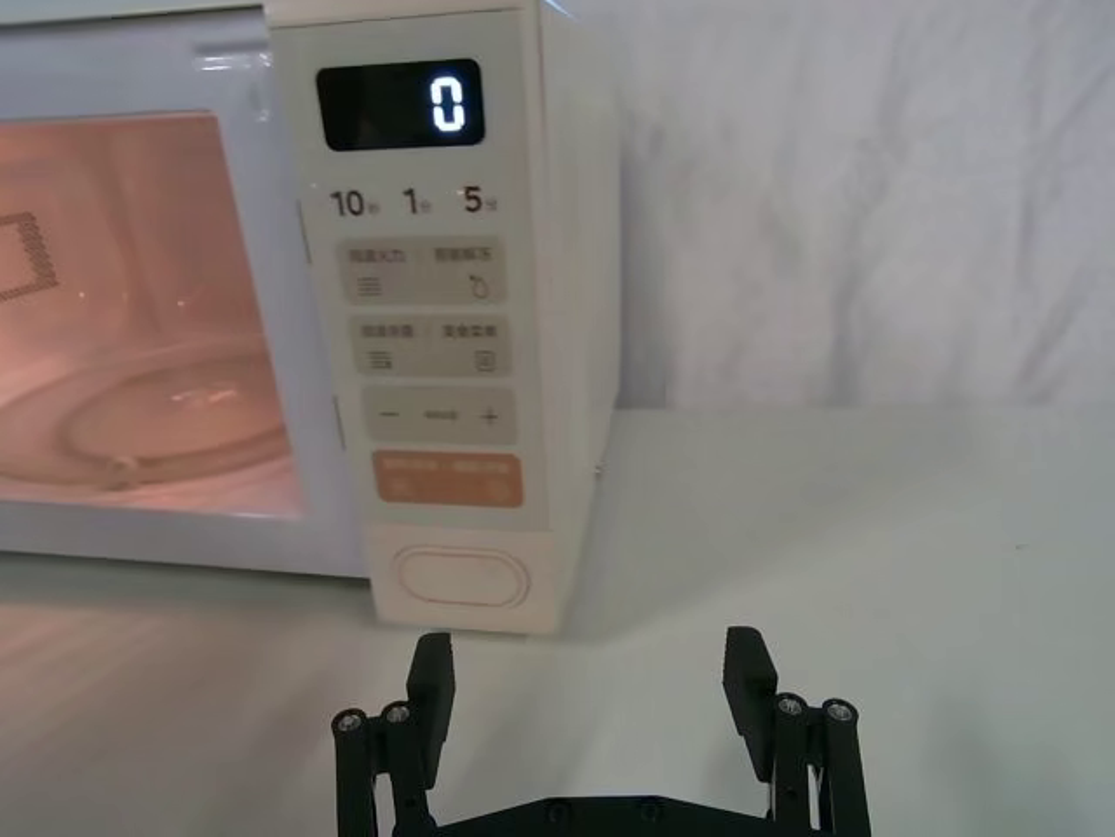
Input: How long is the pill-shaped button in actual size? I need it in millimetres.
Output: 57 mm
